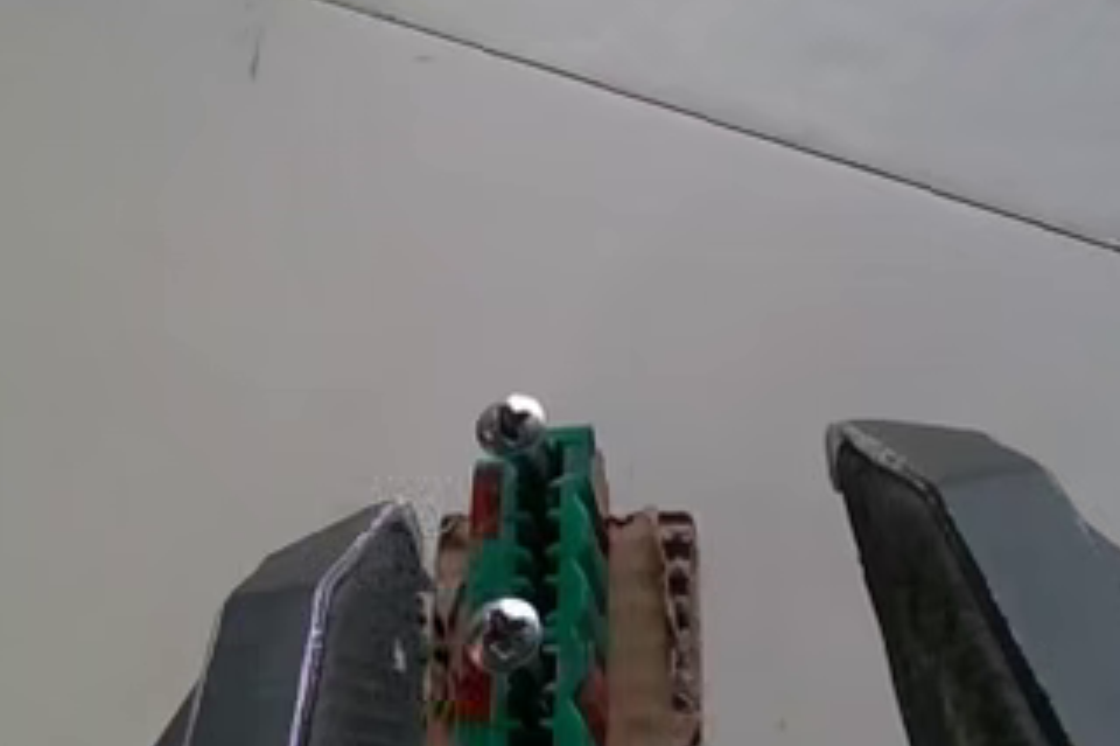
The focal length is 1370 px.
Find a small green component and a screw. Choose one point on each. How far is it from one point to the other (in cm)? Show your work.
Small green component: pixel (526, 723), depth: about 12.1 cm
Screw: pixel (509, 425), depth: about 12.4 cm
Gap across the image: about 2.6 cm
Depth gap = 12.4 - 12.1 = 0.3 cm
Distance = sqrt(gap across the image^2 + depth gap^2) = sqrt(2.6^2 + 0.3^2) = 2.6 cm
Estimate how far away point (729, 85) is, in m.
0.175
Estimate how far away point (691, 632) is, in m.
0.129
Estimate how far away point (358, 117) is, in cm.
18.1
